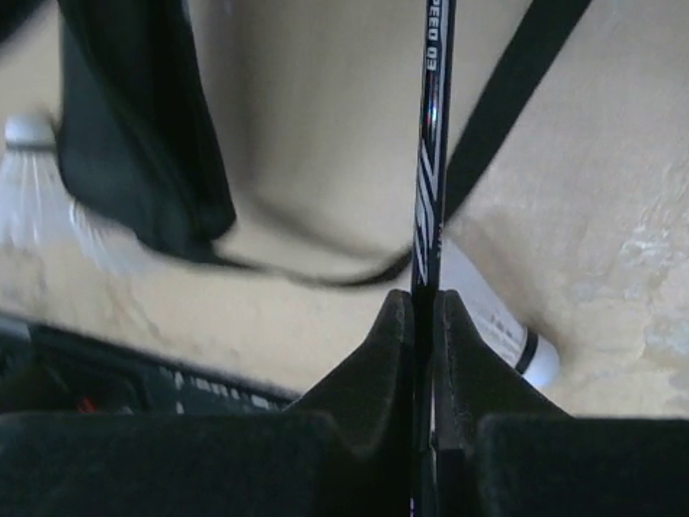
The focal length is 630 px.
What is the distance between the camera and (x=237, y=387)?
43.9 centimetres

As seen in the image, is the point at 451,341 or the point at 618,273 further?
the point at 618,273

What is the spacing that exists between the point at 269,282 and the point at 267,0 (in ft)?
0.519

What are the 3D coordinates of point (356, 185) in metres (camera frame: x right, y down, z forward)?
(0.007, -0.037, 0.316)

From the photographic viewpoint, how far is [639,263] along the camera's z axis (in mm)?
250

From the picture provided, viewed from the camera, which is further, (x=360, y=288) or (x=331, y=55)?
(x=360, y=288)

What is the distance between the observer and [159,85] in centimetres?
24.8

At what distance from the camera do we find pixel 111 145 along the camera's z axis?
0.863 ft

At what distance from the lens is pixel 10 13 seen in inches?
6.65

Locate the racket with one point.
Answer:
[429, 98]

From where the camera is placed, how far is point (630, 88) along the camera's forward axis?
0.738ft

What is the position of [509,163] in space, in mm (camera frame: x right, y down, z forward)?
(72, -41, 265)

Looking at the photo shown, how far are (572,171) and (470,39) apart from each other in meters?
0.069

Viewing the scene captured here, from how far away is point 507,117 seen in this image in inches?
10.14

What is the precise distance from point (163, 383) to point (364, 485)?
0.456 metres

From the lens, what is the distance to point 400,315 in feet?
0.409

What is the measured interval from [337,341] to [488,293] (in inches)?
4.61

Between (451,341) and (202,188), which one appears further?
(202,188)
